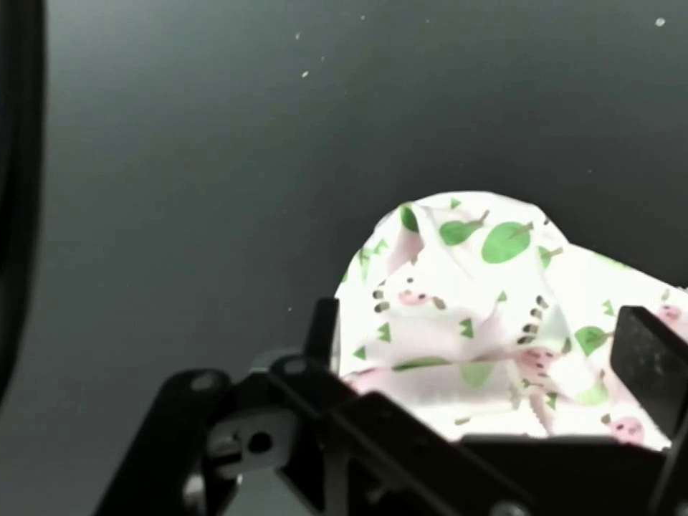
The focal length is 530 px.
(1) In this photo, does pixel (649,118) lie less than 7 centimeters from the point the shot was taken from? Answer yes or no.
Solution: No.
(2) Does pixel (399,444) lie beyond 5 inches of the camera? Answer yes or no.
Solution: No.
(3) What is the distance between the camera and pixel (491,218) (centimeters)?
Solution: 18.1 centimeters.
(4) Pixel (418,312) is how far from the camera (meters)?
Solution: 0.175 meters.
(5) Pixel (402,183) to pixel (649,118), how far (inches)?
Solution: 3.6 inches.
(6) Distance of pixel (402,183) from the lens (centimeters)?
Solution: 20.2 centimeters.
